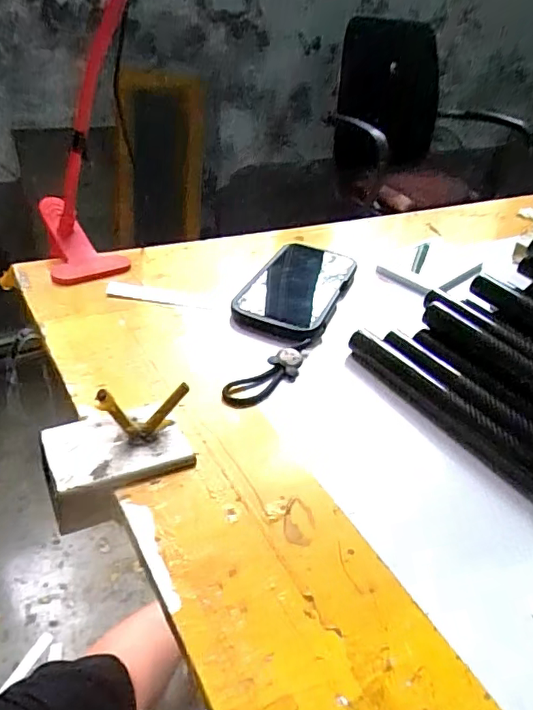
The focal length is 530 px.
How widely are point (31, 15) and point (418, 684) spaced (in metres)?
1.497

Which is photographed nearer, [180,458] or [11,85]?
[180,458]

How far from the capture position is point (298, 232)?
0.632m

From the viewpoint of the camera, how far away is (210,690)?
23.0cm

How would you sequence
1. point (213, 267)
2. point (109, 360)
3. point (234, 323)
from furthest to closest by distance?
point (213, 267) → point (234, 323) → point (109, 360)

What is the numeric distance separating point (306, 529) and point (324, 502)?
23 mm

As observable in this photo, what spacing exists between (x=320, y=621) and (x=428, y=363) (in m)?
0.223

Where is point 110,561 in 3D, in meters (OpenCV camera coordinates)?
(-0.304, 0.401, 1.039)

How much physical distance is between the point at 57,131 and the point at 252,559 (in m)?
1.308

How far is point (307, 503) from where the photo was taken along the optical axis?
316mm

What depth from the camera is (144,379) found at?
0.386m

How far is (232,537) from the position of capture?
0.958 feet

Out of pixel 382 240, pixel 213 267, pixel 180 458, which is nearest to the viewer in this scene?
pixel 180 458

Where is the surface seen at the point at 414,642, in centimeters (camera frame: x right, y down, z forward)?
(7.1, 13.8, 25.6)

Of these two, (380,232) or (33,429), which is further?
(33,429)

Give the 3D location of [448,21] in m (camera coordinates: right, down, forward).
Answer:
(0.528, -0.970, 1.554)

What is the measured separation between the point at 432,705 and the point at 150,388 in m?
0.249

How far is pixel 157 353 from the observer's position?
1.354 feet

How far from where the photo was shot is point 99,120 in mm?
1306

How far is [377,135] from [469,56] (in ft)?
2.344

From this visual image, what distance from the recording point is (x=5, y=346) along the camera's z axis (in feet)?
4.621

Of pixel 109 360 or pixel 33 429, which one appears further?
pixel 33 429

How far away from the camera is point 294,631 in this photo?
0.836 feet
